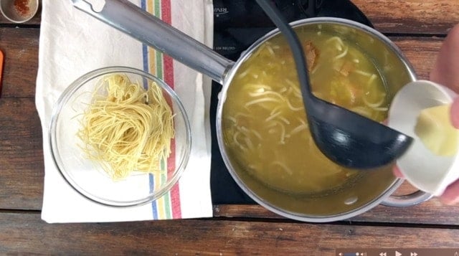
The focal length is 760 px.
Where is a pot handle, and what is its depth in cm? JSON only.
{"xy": [407, 199], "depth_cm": 95.9}
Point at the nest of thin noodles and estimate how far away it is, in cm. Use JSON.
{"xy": [127, 127], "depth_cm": 98.8}
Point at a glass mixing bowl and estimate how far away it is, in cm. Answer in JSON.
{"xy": [92, 168], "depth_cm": 102.5}
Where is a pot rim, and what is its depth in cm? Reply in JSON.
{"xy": [224, 95], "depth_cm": 91.7}
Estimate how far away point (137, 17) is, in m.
0.87
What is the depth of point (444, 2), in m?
1.04
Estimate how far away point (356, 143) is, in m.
0.84
